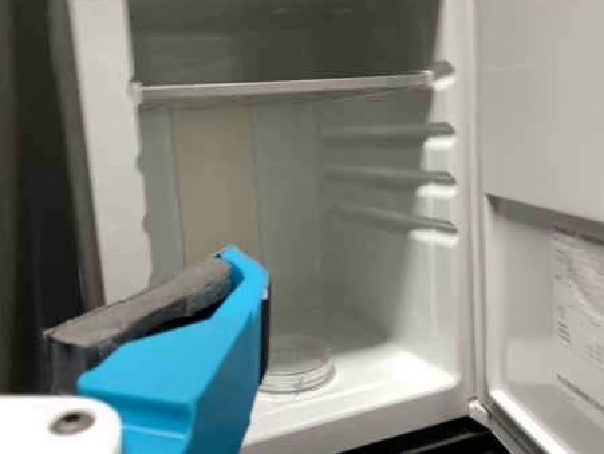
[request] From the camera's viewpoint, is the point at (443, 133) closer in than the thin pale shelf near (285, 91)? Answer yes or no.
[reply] no
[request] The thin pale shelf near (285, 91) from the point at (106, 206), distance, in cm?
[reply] 13.6 cm
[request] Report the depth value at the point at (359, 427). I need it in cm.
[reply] 44.3 cm
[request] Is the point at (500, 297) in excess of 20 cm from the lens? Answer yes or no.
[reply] yes
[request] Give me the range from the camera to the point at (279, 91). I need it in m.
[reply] 0.384 m
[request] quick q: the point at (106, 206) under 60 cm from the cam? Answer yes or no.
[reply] yes
